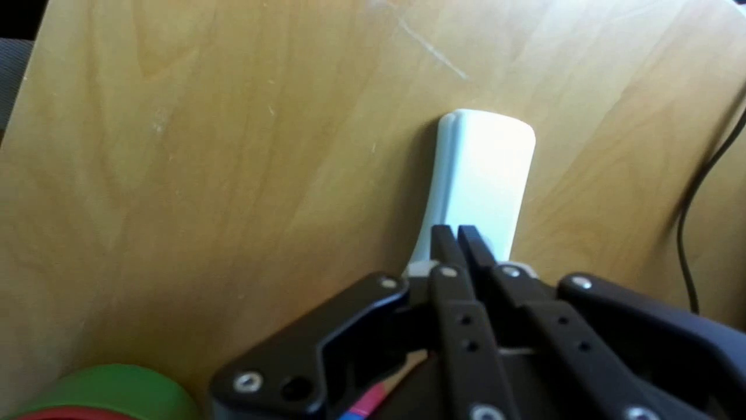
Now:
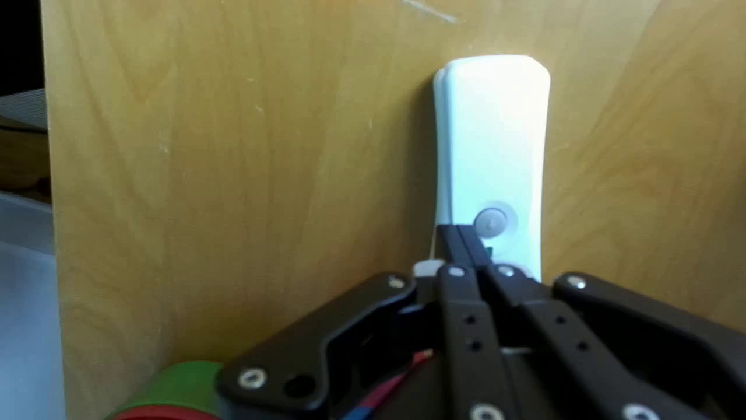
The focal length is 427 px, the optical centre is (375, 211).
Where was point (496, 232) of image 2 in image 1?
hidden
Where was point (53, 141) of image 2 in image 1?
[24, 92]
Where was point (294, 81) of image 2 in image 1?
[313, 93]
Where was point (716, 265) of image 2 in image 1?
hidden
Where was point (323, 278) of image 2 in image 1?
[289, 288]
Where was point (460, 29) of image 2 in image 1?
[468, 85]
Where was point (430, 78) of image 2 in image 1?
[436, 120]
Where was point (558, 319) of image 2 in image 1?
on the gripper
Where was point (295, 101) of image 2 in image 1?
[309, 112]
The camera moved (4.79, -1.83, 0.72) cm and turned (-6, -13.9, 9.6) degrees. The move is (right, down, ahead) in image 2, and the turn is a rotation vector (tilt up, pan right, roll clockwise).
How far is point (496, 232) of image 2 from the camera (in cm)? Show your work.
Match in image 1: hidden, so can't triangulate
Estimated depth: about 19.1 cm
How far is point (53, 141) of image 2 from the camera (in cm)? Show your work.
Match in image 1: (24, 92)
Lens distortion: small
Without the rotation = (24, 92) rotated by (6, 13.9, -9.6) degrees = (149, 110)
Parallax in x = 149 - 53 = 96 px
Pixels from centre = 149 - 375 = -226 px
Depth = (focal length * move right - pixels from centre * move ahead) / parallax = (427 * 4.79 - (-226) * 0.72) / 96 = (2045.33 - (-162.72)) / 96 = 2208.05 / 96 = 23.0 cm
